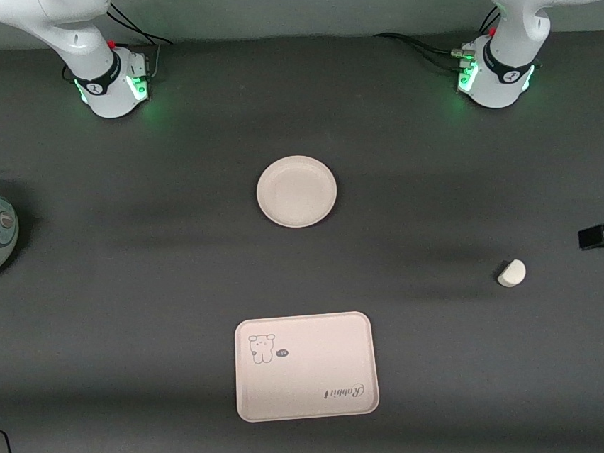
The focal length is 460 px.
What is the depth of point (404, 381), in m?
0.99
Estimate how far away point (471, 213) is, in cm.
112.1
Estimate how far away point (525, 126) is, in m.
1.20
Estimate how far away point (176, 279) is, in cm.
110.0
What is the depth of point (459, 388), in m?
0.98
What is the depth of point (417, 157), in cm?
118.5
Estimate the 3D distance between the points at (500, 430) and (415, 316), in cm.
28.2
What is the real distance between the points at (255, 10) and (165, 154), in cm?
46.9
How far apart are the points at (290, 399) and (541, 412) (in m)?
0.52
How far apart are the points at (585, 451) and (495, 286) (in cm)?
36.9
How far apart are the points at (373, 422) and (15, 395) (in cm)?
78.1
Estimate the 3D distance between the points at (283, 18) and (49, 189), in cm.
78.4
